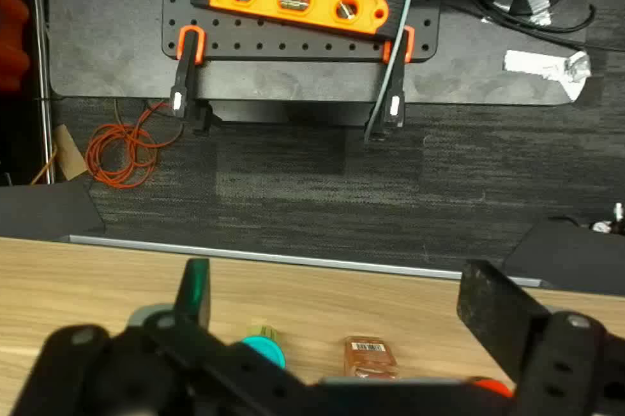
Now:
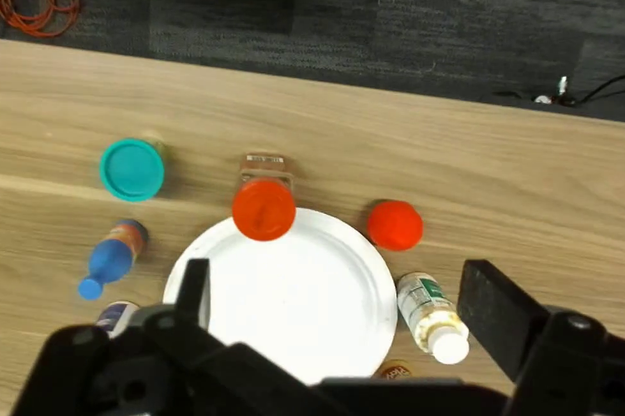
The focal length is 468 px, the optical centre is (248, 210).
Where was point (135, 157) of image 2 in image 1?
[262, 350]
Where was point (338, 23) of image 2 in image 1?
[387, 163]
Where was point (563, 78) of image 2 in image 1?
[617, 204]
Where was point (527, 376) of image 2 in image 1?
on the gripper
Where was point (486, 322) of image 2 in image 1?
on the gripper
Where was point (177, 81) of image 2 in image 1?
[290, 279]
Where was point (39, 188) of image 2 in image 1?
hidden
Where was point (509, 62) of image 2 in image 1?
[559, 189]
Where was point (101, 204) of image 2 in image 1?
hidden
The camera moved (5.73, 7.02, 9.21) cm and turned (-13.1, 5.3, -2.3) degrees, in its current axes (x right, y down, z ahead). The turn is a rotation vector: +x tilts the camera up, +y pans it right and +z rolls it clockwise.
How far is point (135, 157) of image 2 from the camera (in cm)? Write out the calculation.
In image 1: (262, 350)
Lens distortion: small
With the camera's turn undone = (262, 350) rotated by (13.1, -5.3, 2.3) degrees = (215, 239)
Parallax in y = 239 - 157 = 82 px
Pixels from centre = 239 - 210 = 29 px
Depth = (focal length * move down - pixels from centre * move ahead) / parallax = (468 * 7.02 - 29 * 9.21) / 82 = (3285.36 - 267.09) / 82 = 3018.27 / 82 = 36.8 cm
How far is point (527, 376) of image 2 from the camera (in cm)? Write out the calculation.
In image 1: it moves with the camera, so can't triangulate
Depth ≈ 8.9 cm
